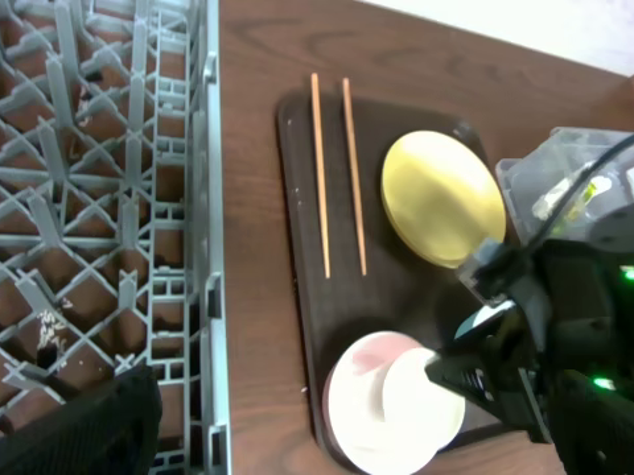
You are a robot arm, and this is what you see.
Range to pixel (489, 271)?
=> 0.276 metres
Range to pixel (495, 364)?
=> 0.286 metres
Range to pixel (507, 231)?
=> 0.562 metres
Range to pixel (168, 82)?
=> 0.429 metres
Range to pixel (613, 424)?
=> 0.068 metres
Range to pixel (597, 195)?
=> 0.640 metres
